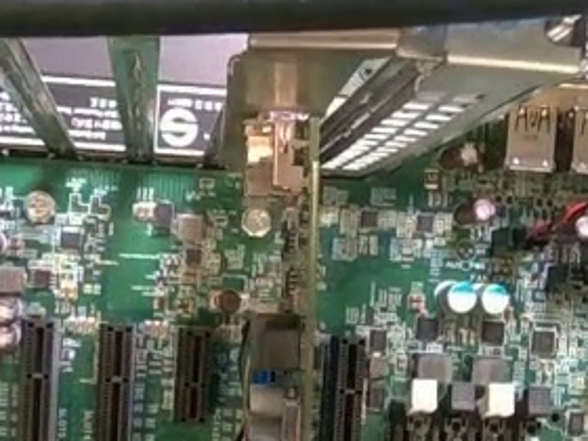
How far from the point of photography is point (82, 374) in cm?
21.5

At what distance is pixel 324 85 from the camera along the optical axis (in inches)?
5.57

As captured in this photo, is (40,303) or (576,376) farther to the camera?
(576,376)

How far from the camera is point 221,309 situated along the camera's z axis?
22.3 cm

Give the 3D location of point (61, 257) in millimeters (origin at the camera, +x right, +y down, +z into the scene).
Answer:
(-62, 10, 218)

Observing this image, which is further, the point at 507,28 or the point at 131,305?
the point at 131,305

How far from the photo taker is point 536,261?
24.0 cm

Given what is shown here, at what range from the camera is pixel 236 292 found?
0.734 ft

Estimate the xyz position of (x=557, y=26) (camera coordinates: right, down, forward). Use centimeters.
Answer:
(3.7, -2.7, 12.5)

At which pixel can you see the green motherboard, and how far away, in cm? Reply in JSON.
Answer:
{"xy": [536, 343], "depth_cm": 23.7}

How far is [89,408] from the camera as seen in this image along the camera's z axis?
21.4 cm

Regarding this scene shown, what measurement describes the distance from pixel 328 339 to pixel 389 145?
0.07m

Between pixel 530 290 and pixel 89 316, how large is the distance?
12.3 cm

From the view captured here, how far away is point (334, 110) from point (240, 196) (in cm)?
7.1

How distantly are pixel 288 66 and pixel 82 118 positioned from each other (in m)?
0.07

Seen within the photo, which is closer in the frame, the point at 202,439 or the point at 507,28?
the point at 507,28

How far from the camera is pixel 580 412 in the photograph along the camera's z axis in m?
0.24

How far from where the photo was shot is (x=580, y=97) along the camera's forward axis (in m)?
0.22
